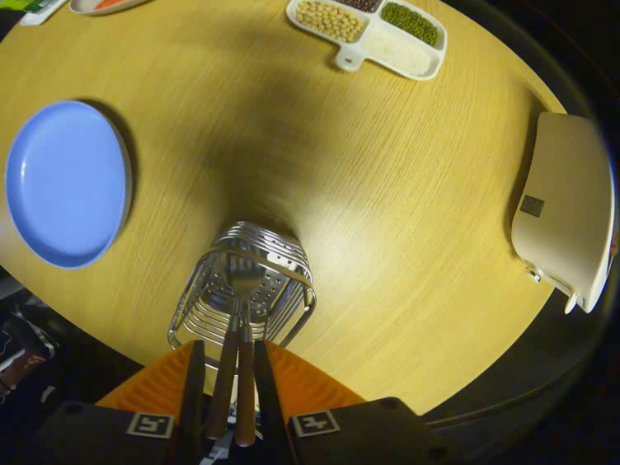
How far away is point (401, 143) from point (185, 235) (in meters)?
0.230

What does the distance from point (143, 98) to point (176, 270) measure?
20.9 centimetres

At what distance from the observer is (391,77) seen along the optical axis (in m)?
0.212

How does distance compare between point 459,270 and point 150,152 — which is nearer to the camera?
point 150,152

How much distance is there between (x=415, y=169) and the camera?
23.6 centimetres

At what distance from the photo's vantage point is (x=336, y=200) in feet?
0.789

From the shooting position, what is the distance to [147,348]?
283 mm

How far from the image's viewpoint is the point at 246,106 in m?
0.213

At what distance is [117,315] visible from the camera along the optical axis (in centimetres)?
26.6

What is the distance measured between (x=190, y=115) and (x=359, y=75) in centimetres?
16.4

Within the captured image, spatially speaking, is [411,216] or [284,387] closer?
[284,387]

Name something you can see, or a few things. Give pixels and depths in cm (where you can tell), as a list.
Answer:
- empty blue plate (67,181): 20.5 cm
- fork (244,281)
- wire cutlery holder (274,265)

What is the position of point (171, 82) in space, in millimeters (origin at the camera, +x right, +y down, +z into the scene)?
(-119, -171, 197)

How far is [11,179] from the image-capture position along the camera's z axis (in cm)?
17.0

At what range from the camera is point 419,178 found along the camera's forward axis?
0.239 metres

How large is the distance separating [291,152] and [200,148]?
82mm

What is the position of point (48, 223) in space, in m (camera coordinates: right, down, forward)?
(-0.315, -0.017, 0.216)

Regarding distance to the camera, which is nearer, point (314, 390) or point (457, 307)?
point (314, 390)
